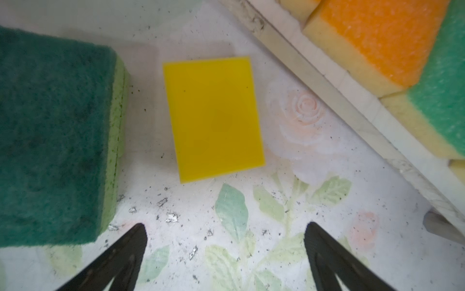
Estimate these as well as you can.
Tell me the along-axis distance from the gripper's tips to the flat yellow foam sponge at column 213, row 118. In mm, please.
59 millimeters ahead.

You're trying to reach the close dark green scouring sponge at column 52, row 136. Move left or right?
Left for the close dark green scouring sponge at column 52, row 136.

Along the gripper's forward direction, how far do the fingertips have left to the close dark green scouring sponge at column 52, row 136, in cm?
About 2.6 centimeters.

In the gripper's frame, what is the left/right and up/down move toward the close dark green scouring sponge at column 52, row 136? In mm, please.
To center the close dark green scouring sponge at column 52, row 136 on the tool axis, the gripper moves 101 millimeters left and 47 millimeters up.

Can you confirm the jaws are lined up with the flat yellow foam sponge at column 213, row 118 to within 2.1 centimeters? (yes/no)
No.

